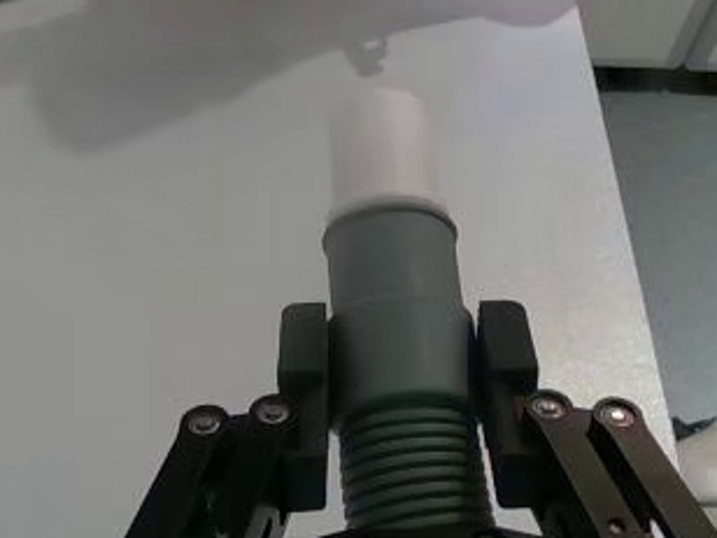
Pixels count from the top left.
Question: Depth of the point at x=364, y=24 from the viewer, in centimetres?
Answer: 35.8

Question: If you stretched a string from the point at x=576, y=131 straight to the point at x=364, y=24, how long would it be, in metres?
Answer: 0.093

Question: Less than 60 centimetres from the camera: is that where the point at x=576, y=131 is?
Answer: Yep.

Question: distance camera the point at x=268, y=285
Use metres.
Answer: 0.291

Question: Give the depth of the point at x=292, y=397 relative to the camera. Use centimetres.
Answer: 16.1

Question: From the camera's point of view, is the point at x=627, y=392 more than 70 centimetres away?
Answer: Nope.

